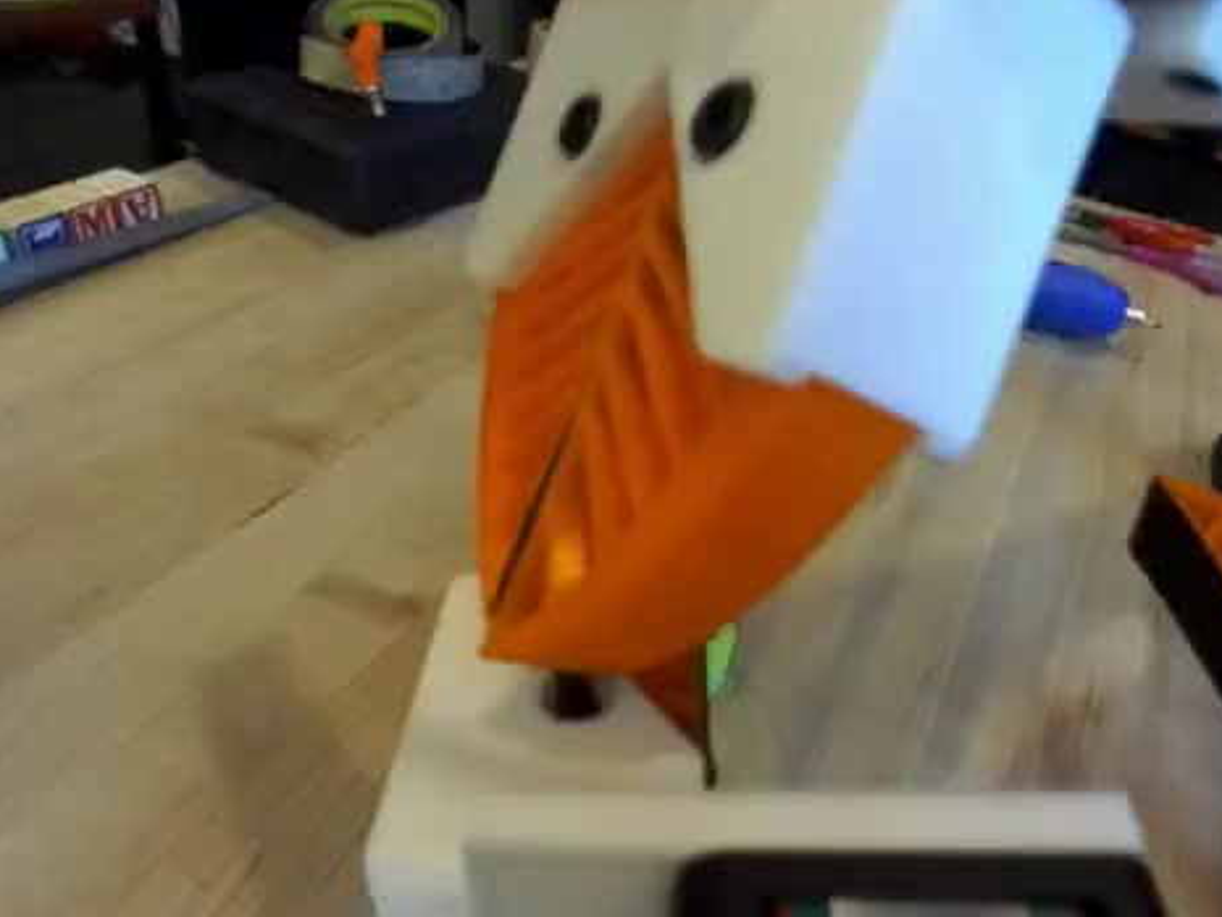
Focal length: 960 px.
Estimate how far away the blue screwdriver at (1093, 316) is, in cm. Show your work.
Actual size ≈ 4.2 cm
Opposite edges: (1087, 339), (1104, 276)
Apparent size = √((1104 - 1087)² + (339 - 276)²) = 65 px
Depth = focal length · actual size / apparent size = 960 · 4.2 / 65 = 62.0 cm
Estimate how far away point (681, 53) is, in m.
0.134
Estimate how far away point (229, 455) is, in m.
0.428
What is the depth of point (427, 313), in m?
0.553
